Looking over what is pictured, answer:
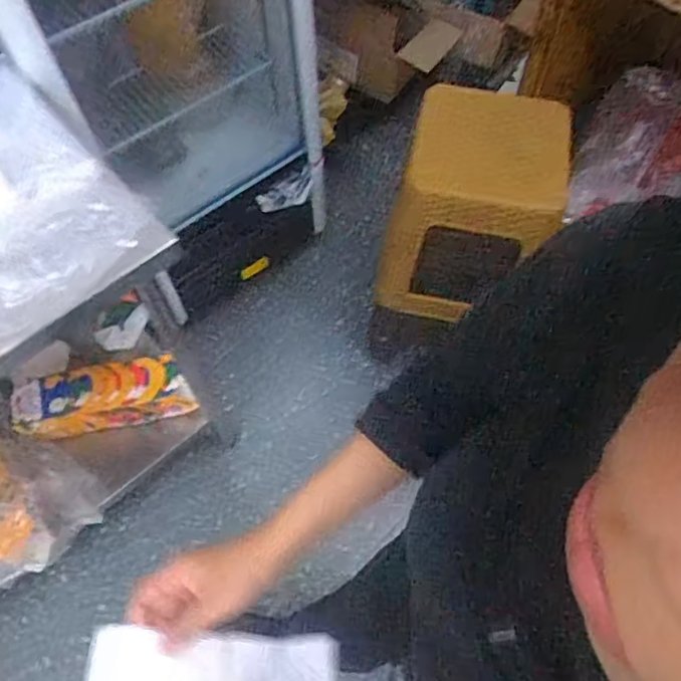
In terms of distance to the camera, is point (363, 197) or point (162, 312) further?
point (363, 197)

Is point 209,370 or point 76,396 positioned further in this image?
point 209,370

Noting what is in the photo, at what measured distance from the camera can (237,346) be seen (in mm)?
1569

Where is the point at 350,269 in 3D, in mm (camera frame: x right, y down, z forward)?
(26, -190, 1693)

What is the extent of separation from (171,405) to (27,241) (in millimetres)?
591

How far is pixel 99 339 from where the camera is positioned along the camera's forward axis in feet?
4.592

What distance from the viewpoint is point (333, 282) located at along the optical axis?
5.490ft

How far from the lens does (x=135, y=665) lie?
1.581ft

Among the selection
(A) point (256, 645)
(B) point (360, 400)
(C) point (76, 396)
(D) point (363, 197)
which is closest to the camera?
(A) point (256, 645)

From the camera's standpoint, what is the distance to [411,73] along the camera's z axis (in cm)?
166.8

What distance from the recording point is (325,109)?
1699 millimetres

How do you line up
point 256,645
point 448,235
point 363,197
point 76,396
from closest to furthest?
point 256,645
point 448,235
point 76,396
point 363,197

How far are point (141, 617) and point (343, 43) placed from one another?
1411 mm

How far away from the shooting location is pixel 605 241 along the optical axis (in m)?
1.389

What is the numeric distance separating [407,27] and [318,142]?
1.155 ft

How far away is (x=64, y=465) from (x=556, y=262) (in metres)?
1.120

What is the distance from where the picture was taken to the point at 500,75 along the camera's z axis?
5.743 ft

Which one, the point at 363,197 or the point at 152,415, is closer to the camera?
the point at 152,415

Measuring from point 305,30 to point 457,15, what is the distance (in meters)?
0.440

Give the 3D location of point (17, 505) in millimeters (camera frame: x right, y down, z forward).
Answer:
(-579, 296, 1131)

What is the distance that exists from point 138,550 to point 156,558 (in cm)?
4.4

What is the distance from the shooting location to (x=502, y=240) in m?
1.130

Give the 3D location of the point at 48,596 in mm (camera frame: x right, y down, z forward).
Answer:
(-617, 540, 1332)
